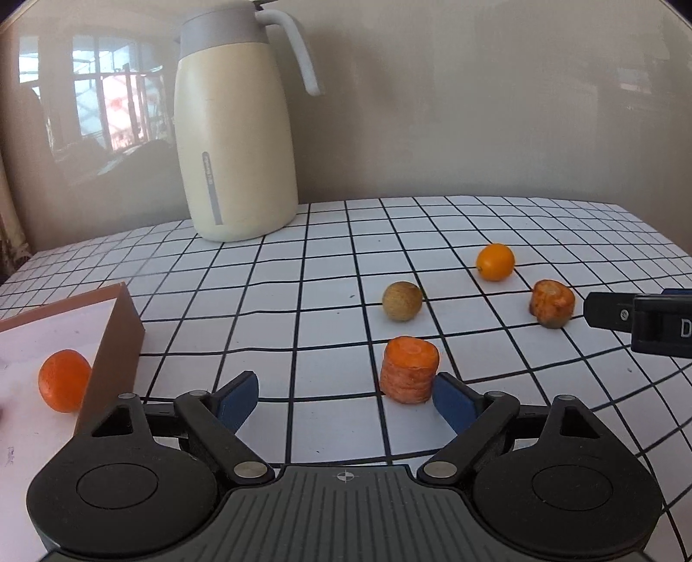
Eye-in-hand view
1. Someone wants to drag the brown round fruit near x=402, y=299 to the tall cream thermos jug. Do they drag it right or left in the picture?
left
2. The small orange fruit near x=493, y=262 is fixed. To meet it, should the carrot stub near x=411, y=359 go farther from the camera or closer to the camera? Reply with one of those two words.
farther
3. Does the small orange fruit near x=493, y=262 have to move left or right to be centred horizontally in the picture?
left
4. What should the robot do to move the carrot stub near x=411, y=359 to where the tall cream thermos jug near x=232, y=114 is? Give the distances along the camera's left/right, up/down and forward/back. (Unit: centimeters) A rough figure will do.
left by 14 cm, then up by 21 cm, then forward by 12 cm
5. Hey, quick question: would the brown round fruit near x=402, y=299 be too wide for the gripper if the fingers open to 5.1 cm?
no
